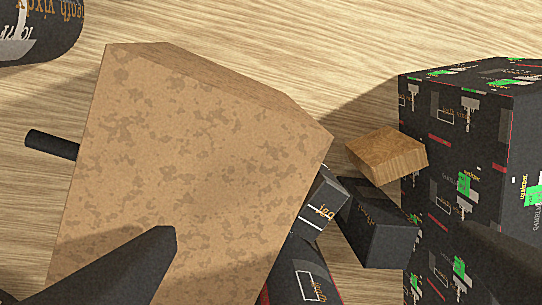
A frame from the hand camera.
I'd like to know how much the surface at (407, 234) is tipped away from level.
0 degrees
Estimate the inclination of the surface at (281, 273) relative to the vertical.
0 degrees
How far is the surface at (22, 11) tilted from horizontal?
90 degrees
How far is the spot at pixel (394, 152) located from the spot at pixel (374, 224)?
4.8 cm
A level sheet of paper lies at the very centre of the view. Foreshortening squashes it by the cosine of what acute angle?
18 degrees
